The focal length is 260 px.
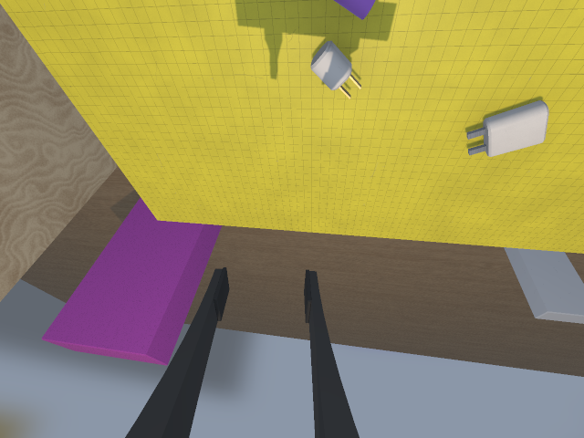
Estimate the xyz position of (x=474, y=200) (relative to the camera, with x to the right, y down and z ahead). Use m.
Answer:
(0.245, -0.025, 0.347)

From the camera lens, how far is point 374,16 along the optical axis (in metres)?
0.213

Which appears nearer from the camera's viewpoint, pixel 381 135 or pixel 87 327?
pixel 381 135

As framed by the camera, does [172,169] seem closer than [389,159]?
No

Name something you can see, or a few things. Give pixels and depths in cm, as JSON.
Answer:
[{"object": "plug", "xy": [512, 130], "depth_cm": 24.8}, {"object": "charger", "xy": [333, 67], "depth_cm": 22.1}]

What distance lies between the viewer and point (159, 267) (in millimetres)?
1234

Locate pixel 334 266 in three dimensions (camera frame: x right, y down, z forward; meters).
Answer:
(0.380, 0.429, 2.327)

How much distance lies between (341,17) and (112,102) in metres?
0.273

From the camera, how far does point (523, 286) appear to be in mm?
1279

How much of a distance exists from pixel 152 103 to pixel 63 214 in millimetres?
372

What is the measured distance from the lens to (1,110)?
1.316 feet

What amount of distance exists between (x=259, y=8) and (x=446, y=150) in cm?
23.9

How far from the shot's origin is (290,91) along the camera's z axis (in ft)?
0.885

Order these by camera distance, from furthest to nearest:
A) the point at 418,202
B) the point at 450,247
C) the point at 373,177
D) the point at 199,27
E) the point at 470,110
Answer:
1. the point at 450,247
2. the point at 418,202
3. the point at 373,177
4. the point at 470,110
5. the point at 199,27

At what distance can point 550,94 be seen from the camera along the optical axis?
0.239m

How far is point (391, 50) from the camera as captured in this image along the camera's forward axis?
229mm

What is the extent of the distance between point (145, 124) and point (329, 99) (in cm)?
23.1

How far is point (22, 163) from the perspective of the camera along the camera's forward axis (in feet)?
1.422
